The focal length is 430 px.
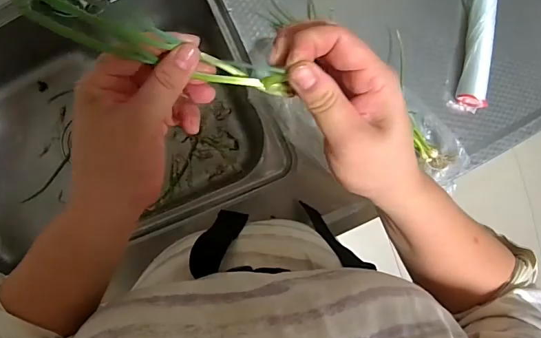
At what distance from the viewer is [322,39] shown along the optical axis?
22.7 centimetres

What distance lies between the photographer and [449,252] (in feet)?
0.952

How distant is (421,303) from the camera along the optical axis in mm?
251

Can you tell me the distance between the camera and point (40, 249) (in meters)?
0.249

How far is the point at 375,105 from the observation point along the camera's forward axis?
0.237m

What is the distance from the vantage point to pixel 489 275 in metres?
0.304
